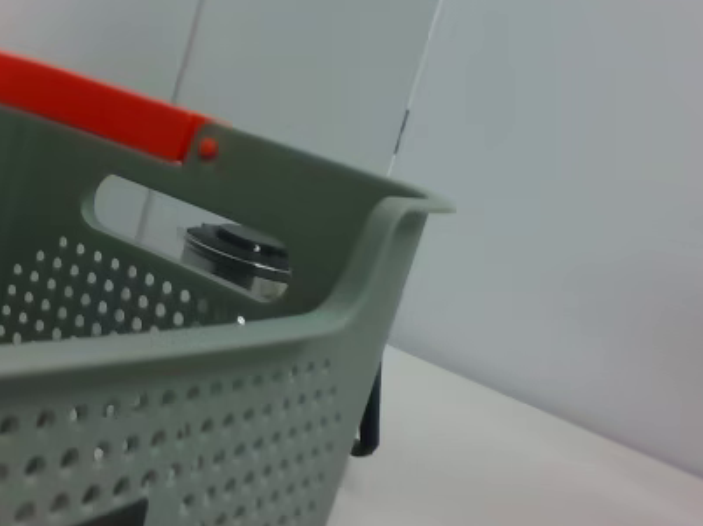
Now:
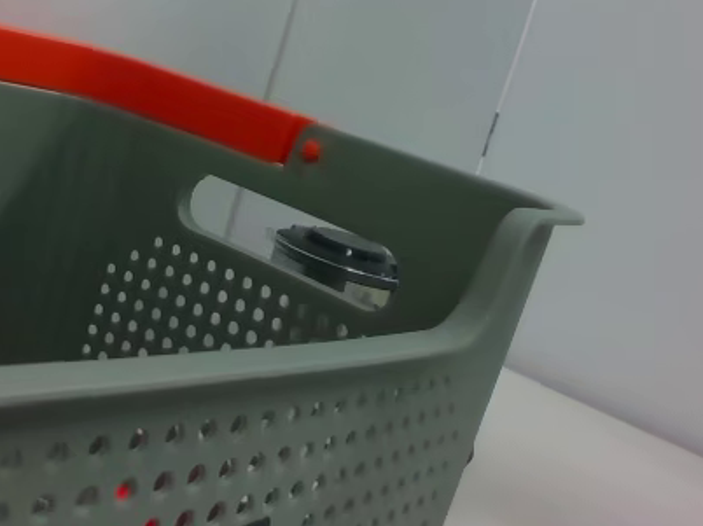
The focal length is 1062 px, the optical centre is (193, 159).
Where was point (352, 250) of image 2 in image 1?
[259, 246]
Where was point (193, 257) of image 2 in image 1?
[97, 256]
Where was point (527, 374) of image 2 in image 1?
[440, 363]
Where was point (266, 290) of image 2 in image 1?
[167, 286]
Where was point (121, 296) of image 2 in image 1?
[28, 296]
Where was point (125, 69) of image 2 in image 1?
[26, 72]
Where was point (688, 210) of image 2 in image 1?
[587, 200]
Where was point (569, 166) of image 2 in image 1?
[475, 161]
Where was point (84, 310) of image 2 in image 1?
out of view
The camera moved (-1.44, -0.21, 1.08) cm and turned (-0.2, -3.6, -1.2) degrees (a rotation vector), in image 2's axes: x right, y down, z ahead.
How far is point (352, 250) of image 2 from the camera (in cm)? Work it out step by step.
In image 1: (259, 246)
Lens distortion: small
With the camera's turn undone = (259, 246) rotated by (0.2, 3.6, 1.2) degrees = (324, 245)
Shift in x = 324 − 352 = -28 px
Pixels from centre = 324 − 193 = 131 px
Depth = (focal length × move right − pixels from centre × move ahead) ÷ shift = (1062 × (-1.44) − 131 × 1.08) ÷ (-28) = (-1529.28 − 141.48) ÷ (-28) = -1670.76 ÷ (-28) = 59.7 cm
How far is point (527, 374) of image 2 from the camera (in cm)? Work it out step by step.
In image 1: (440, 363)
Lens distortion: small
With the camera's turn undone = (440, 363) rotated by (0.2, 3.6, 1.2) degrees = (507, 368)
Shift in x = 507 − 527 = -20 px
Pixels from centre = 507 − 193 = 314 px
Depth = (focal length × move right − pixels from centre × move ahead) ÷ shift = (1062 × (-1.44) − 314 × 1.08) ÷ (-20) = (-1529.28 − 339.12) ÷ (-20) = -1868.4 ÷ (-20) = 93.4 cm
